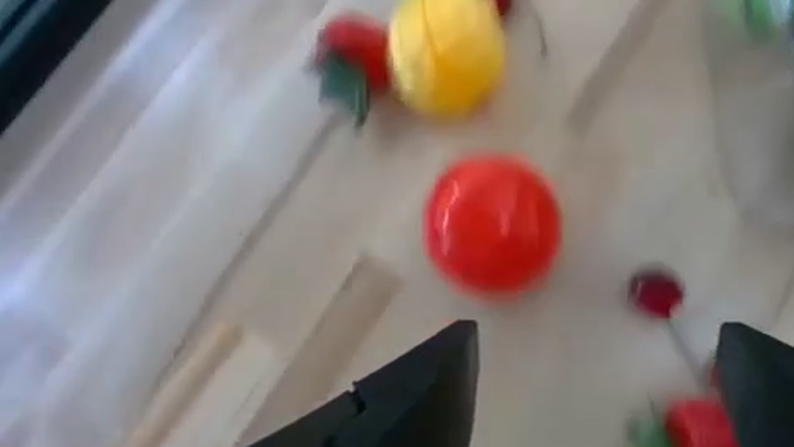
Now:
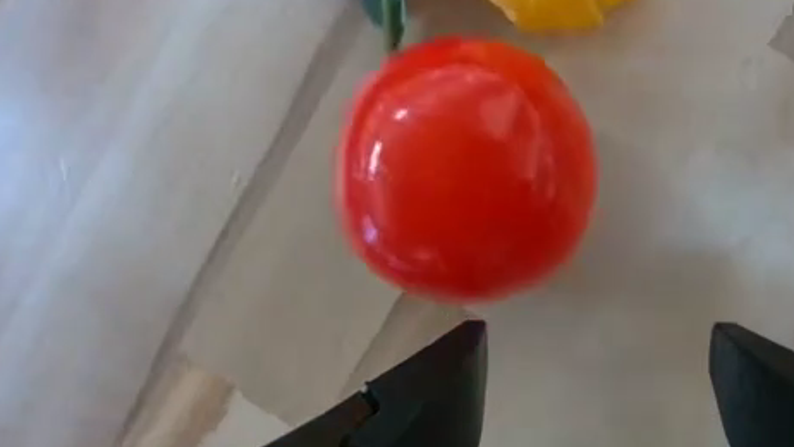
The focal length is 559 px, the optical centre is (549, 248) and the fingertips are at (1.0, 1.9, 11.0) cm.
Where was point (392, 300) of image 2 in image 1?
[353, 265]
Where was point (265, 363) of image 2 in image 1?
[270, 311]
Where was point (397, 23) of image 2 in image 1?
[362, 113]
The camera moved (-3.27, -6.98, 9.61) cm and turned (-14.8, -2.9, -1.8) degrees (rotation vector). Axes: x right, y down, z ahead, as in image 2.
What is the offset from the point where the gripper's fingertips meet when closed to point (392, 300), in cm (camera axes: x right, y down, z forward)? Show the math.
Same point in image 1: (353, 265)
Lens distortion: small
Without the rotation = (353, 265) rotated by (14.8, 2.9, 1.8) degrees = (381, 113)
Parallax in y = 113 − 300 = -187 px
Pixels from centre = 113 − 248 = -135 px
Depth = (focal length × move down − pixels from centre × move ahead) ÷ parallax = (559 × (-6.98) − (-135) × 9.61) ÷ (-187) = (-3901.82 − (-1297.35)) ÷ (-187) = -2604.47 ÷ (-187) = 13.9 cm
Right of the camera = (x − centre x) × depth ÷ focal length = (392 − 549) × 13.9 ÷ 559 = -3.9 cm
Down from the camera = (y − centre y) × depth ÷ focal length = (300 − 248) × 13.9 ÷ 559 = 1.3 cm
From the fingertips = (right, down, depth) − fingertips = (-3.9, 1.3, 13.9) − (1.0, 1.9, 11.0) = (-4.9, -0.6, 2.9) cm
Would the fingertips close on that exact spot? no
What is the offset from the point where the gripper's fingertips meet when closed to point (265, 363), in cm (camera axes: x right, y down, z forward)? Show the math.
Same point in image 1: (270, 311)
Lens distortion: small
Without the rotation = (270, 311) rotated by (14.8, 2.9, 1.8) degrees = (303, 158)
Parallax in y = 158 − 363 = -205 px
Pixels from centre = 158 − 248 = -90 px
Depth = (focal length × move down − pixels from centre × move ahead) ÷ parallax = (559 × (-6.98) − (-90) × 9.61) ÷ (-205) = (-3901.82 − (-864.9)) ÷ (-205) = -3036.92 ÷ (-205) = 14.8 cm
Right of the camera = (x − centre x) × depth ÷ focal length = (265 − 549) × 14.8 ÷ 559 = -7.5 cm
Down from the camera = (y − centre y) × depth ÷ focal length = (363 − 248) × 14.8 ÷ 559 = 3.0 cm
From the fingertips = (right, down, depth) − fingertips = (-7.5, 3.0, 14.8) − (1.0, 1.9, 11.0) = (-8.5, 1.1, 3.8) cm
Would the fingertips close on that exact spot? no
